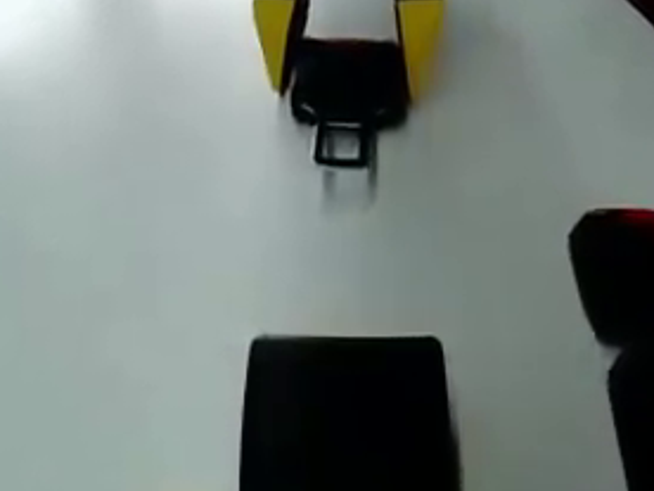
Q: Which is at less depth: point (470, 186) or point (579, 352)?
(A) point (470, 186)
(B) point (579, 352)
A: (B)
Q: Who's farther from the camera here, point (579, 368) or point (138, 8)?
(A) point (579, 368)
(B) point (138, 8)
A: (B)
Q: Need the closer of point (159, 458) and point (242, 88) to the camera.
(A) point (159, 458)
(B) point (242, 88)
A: (A)
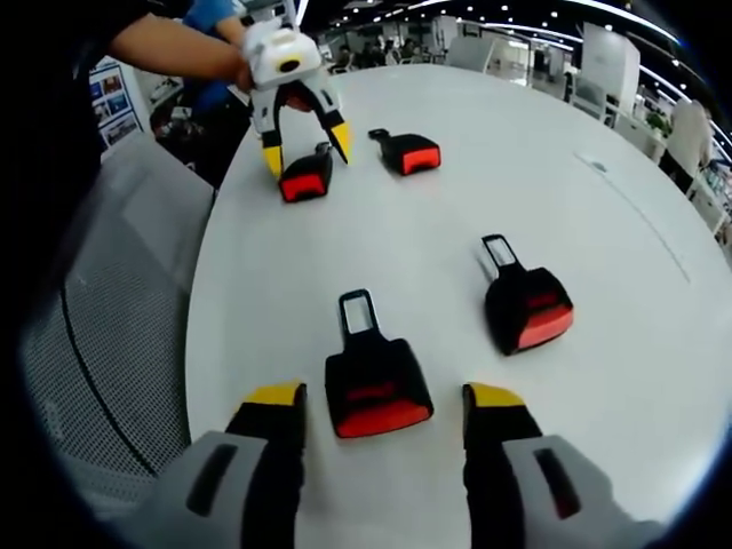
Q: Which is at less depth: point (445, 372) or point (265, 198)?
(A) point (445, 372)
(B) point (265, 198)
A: (A)
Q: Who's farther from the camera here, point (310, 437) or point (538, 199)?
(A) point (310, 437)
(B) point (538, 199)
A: (B)
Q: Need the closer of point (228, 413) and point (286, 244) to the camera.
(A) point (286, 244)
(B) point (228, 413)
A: (B)
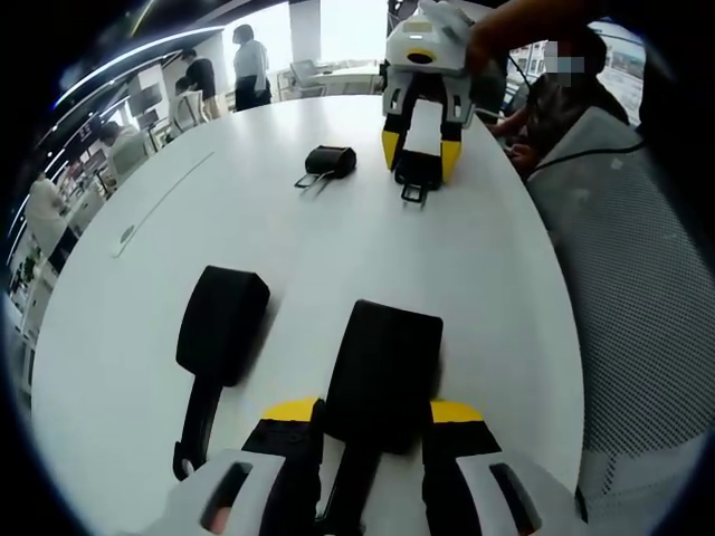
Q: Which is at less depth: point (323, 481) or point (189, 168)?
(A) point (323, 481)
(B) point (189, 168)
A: (A)
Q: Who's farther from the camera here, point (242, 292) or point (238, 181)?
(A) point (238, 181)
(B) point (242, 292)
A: (A)
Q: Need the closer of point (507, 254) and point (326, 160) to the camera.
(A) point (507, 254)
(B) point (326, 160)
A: (A)
